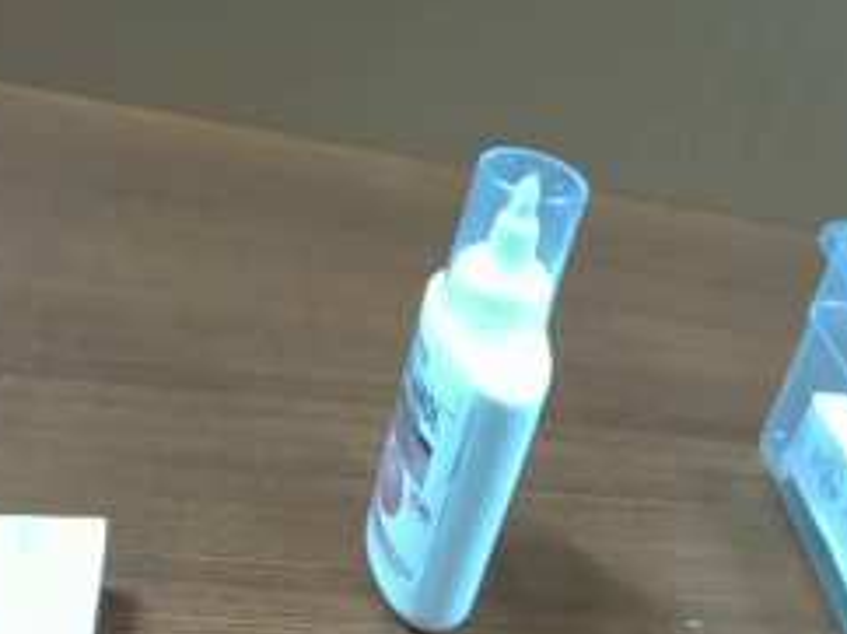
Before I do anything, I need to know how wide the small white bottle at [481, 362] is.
around 3.7 cm

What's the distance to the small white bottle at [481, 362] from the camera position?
around 28.8 cm

